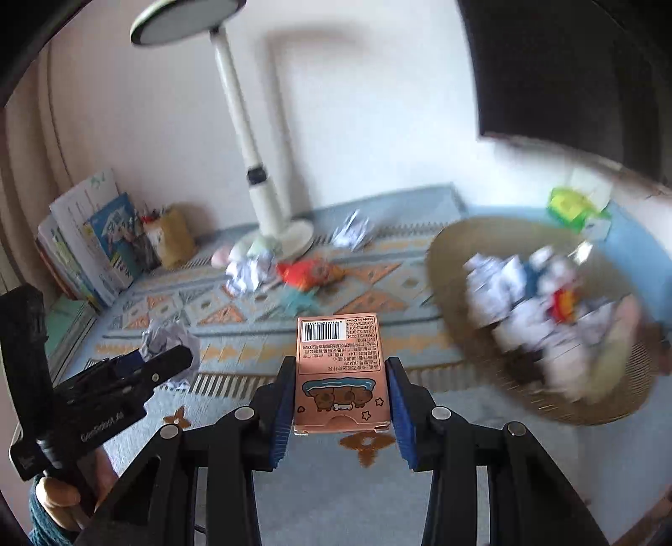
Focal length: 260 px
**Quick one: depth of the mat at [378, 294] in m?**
The depth is 0.311 meters.

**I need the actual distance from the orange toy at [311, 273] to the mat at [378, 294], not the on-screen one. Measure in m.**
Around 0.085 meters, point to point.

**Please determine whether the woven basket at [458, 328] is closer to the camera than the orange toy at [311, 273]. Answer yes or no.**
Yes

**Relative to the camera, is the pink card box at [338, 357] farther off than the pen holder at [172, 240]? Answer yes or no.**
No

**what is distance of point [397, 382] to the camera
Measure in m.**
The camera is 0.096 meters from point [397, 382].

